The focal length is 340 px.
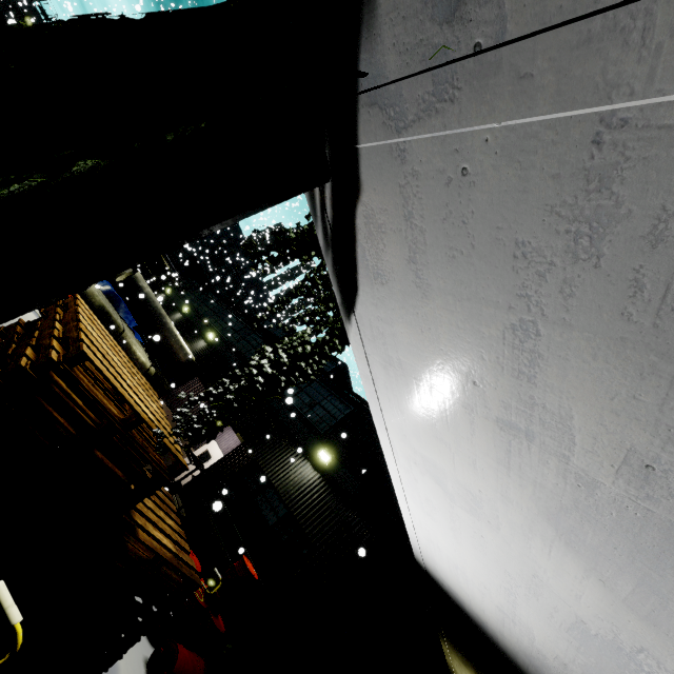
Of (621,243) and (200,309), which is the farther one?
(200,309)

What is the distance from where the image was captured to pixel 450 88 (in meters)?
1.58

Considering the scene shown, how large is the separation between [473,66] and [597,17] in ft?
1.51

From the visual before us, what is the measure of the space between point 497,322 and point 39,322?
4685mm

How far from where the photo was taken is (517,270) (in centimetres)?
179

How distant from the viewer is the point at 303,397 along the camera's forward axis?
1379 centimetres

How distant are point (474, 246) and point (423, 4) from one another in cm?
112

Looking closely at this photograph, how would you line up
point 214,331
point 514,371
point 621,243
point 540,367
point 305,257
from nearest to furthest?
point 621,243 < point 540,367 < point 514,371 < point 305,257 < point 214,331

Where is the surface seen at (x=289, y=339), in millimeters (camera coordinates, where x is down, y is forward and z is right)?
(28, 3592, -511)

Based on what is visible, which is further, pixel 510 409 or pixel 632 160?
pixel 510 409

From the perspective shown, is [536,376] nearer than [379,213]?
Yes

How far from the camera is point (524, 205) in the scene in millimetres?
1591

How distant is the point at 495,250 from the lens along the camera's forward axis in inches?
72.3

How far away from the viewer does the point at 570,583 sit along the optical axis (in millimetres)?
2986

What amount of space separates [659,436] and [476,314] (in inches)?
42.3

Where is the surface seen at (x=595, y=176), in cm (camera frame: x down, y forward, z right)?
(-63, 132, 101)

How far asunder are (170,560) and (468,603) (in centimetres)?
501

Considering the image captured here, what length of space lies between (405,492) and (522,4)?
18.2 ft

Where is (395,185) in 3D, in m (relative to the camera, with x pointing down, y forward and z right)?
(-0.97, 2.16, 0.37)

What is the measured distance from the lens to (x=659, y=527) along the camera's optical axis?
194 cm

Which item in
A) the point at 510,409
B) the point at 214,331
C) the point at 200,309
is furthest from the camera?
the point at 200,309

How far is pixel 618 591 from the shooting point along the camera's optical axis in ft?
8.26

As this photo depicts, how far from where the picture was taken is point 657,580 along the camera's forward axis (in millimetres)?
2160
